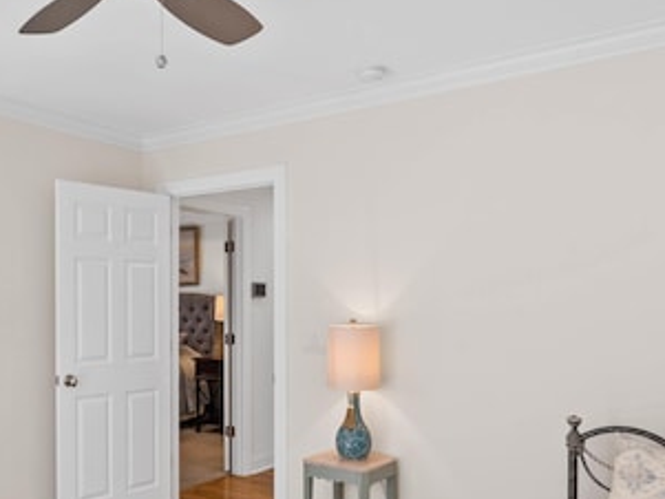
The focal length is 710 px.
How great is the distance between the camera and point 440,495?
3.62 metres

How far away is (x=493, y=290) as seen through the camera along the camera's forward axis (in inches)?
141

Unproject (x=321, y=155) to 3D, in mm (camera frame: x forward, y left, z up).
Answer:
(4075, 79, 516)

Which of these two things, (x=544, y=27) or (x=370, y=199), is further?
(x=370, y=199)

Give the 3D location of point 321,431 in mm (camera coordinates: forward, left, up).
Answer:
(3971, 70, -1018)

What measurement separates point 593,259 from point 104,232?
2.60 metres

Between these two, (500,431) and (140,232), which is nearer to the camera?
(500,431)

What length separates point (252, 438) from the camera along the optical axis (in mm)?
5748

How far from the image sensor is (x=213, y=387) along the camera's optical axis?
24.5 ft

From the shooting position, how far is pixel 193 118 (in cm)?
429

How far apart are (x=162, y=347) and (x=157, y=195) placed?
38.8 inches

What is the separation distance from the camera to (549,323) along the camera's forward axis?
3.46 metres

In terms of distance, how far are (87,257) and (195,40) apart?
1.58m

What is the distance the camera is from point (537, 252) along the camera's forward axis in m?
3.51

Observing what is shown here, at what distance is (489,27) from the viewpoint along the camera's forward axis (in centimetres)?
318

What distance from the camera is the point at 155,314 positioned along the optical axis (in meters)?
4.44

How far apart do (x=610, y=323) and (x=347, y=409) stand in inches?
51.8

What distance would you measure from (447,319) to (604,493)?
3.32ft

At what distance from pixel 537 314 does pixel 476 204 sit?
23.6 inches

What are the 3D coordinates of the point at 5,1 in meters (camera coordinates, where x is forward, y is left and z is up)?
(2.58, 1.23, 0.94)
